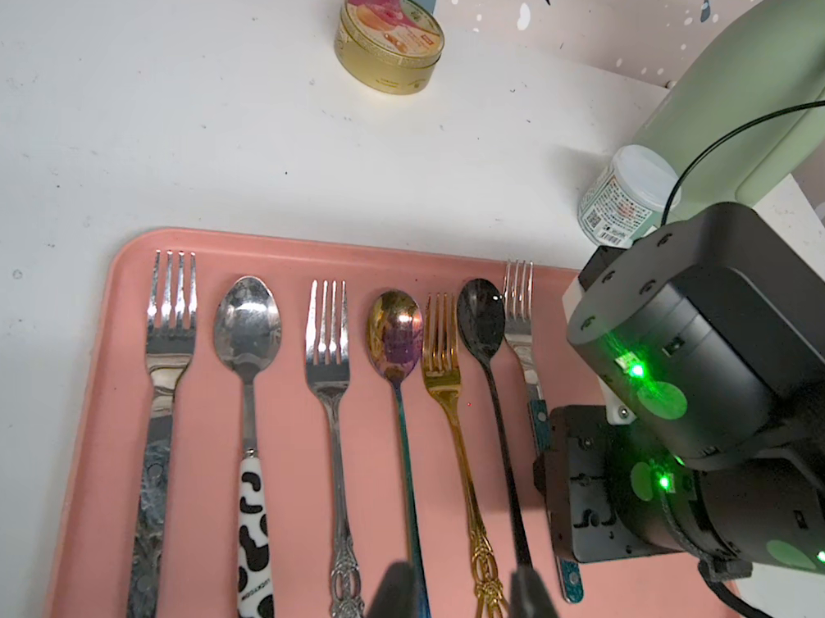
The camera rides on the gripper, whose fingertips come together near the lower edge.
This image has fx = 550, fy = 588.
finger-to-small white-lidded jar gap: 0.429 meters.
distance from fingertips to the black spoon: 0.298 meters.
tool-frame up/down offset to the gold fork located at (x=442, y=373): 0.135 meters down.
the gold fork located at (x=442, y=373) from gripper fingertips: 0.276 meters.
